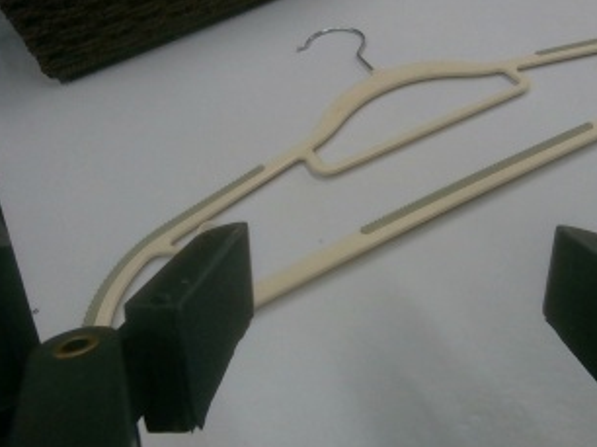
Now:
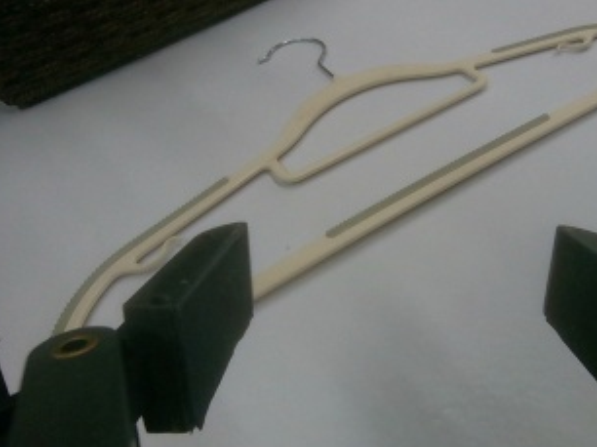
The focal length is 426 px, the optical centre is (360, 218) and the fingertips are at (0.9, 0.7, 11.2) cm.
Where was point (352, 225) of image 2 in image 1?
[388, 222]
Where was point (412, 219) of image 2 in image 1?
[448, 221]
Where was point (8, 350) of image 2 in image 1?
[47, 321]
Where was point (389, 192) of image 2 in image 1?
[425, 191]
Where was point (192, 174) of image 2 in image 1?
[228, 160]
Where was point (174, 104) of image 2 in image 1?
[212, 87]
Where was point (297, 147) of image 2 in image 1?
[333, 139]
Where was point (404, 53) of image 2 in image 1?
[445, 50]
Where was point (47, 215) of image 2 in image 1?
[86, 191]
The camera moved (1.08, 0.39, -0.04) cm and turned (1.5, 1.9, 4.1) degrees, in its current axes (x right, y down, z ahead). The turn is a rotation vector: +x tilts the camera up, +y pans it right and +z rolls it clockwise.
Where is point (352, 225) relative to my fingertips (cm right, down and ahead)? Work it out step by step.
Same point in image 1: (388, 222)
Lens distortion: small
Corrected for the turn = (388, 222) rotated by (-1.5, -1.9, -4.1) degrees = (374, 232)
Parallax in x = 374 - 352 = 22 px
Pixels from centre = 374 - 360 = 14 px
Depth = (focal length * move right - pixels from centre * move ahead) / parallax = (426 * 1.08 - 14 * (-0.04)) / 22 = (460.08 - (-0.56)) / 22 = 460.64 / 22 = 20.9 cm
Right of the camera = (x - centre x) * depth / focal length = (352 - 360) * 20.9 / 426 = -0.4 cm
Down from the camera = (y - centre y) * depth / focal length = (225 - 218) * 20.9 / 426 = 0.3 cm
From the fingertips = (right, down, depth) - fingertips = (-0.4, 0.3, 20.9) - (0.9, 0.7, 11.2) = (-1.3, -0.4, 9.7) cm
Between the fingers? no
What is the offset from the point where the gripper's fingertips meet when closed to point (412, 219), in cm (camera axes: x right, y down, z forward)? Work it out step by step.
Same point in image 1: (448, 221)
Lens distortion: small
Corrected for the turn = (448, 221) rotated by (-1.5, -1.9, -4.1) degrees = (434, 226)
Parallax in x = 434 - 412 = 22 px
Pixels from centre = 434 - 360 = 74 px
Depth = (focal length * move right - pixels from centre * move ahead) / parallax = (426 * 1.08 - 74 * (-0.04)) / 22 = (460.08 - (-2.96)) / 22 = 463.04 / 22 = 21.0 cm
Right of the camera = (x - centre x) * depth / focal length = (412 - 360) * 21.0 / 426 = 2.6 cm
Down from the camera = (y - centre y) * depth / focal length = (219 - 218) * 21.0 / 426 = 0.0 cm
From the fingertips = (right, down, depth) - fingertips = (2.6, 0.0, 21.0) - (0.9, 0.7, 11.2) = (1.7, -0.7, 9.8) cm
Between the fingers? no
